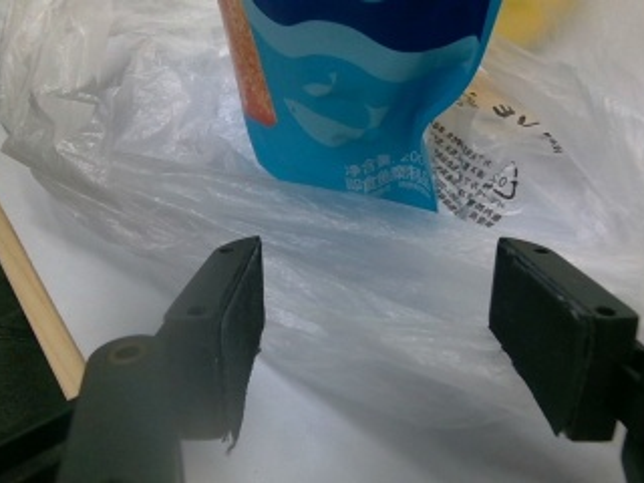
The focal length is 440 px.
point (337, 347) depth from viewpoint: 15.1 cm
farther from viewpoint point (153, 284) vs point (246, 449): Point (153, 284)
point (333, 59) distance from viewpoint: 12.2 cm
